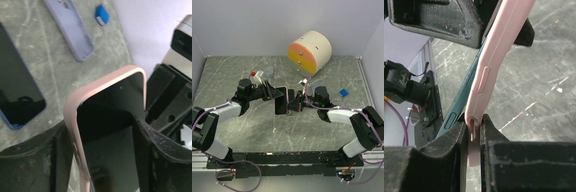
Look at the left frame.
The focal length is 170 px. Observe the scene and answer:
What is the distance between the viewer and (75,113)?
11.1 centimetres

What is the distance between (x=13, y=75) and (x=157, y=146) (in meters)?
0.236

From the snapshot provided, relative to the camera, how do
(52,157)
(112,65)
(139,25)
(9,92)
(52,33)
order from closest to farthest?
1. (52,157)
2. (9,92)
3. (52,33)
4. (112,65)
5. (139,25)

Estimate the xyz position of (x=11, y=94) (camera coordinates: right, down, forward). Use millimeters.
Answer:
(-116, -2, 249)

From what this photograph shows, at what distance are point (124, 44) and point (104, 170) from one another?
22.05 inches

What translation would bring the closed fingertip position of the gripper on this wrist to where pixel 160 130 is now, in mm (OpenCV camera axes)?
(65, 21, 40)

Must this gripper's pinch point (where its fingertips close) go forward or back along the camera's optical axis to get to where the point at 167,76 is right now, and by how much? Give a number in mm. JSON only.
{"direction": "forward", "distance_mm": 42}

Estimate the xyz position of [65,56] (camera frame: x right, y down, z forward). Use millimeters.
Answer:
(-62, -80, 361)

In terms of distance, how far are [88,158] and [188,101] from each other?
0.413 ft

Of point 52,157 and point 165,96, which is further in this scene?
point 165,96

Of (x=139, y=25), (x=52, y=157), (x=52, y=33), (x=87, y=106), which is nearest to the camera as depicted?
(x=52, y=157)

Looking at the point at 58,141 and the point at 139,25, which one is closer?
the point at 58,141

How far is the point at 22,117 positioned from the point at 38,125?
0.034m

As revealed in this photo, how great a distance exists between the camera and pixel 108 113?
0.128 metres

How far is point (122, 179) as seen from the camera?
0.524 feet

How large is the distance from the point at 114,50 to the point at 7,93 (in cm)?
38.7

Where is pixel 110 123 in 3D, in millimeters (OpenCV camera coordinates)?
(11, 21, 132)

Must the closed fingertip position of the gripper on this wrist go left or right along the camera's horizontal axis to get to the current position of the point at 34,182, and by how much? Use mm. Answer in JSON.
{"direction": "left", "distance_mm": 32}

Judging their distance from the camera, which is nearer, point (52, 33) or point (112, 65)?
point (52, 33)

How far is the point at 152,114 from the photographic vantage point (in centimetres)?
20.1

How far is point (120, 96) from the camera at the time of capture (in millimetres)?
130

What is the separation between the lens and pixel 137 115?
5.37 inches

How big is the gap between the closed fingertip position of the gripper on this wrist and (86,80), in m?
0.265

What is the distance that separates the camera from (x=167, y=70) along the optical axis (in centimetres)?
19.3

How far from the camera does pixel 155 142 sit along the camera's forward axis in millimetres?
83

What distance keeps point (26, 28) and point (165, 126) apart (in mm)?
266

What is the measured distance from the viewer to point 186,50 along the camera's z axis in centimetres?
18.2
